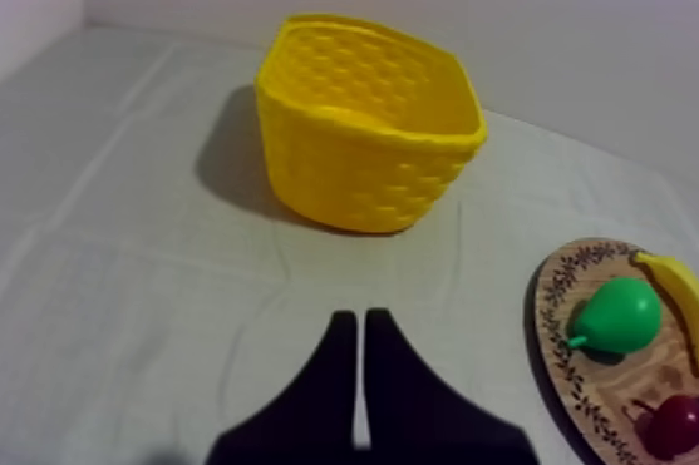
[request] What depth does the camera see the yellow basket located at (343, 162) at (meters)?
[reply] 0.366 meters.
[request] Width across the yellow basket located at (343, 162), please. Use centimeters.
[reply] I'd put it at 17.4 centimeters.
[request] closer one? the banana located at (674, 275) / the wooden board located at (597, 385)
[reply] Pretty sure it's the wooden board.
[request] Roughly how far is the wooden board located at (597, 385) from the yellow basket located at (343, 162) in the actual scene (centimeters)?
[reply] About 28.2 centimeters.
